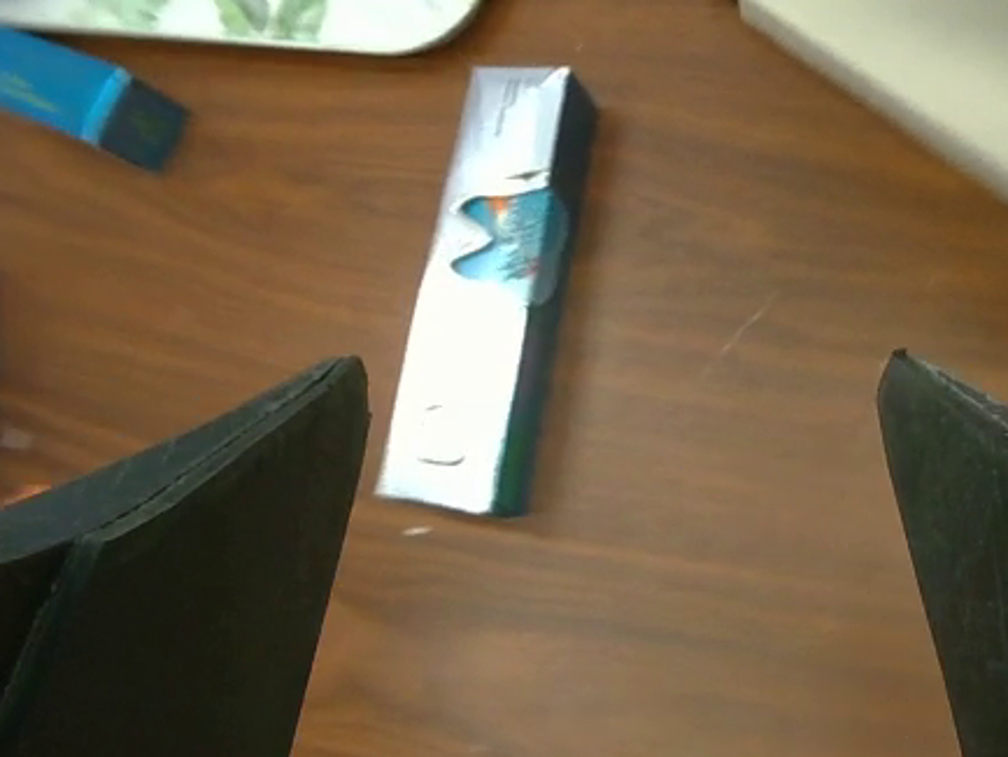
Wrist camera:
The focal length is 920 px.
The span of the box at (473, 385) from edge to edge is 0.058 metres.
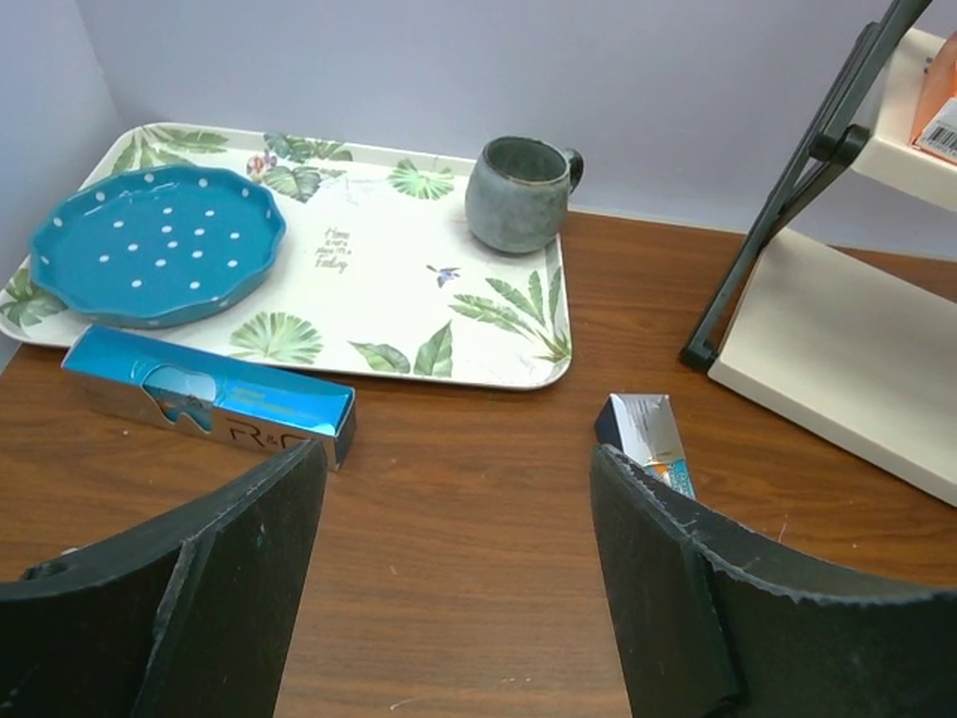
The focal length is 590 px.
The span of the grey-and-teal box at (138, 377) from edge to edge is 0.057 metres.
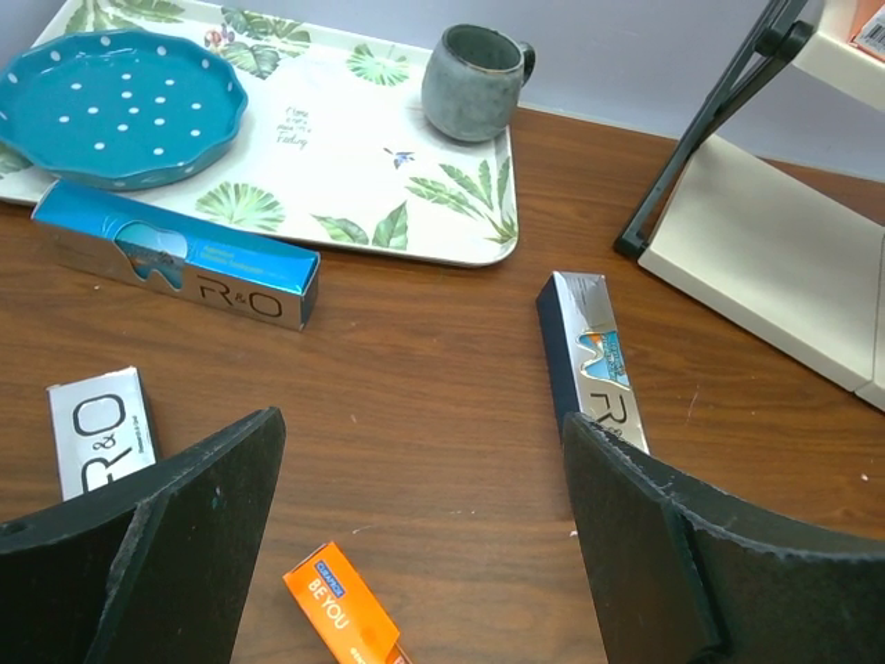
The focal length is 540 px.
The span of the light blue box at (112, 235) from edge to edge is 0.058 metres.
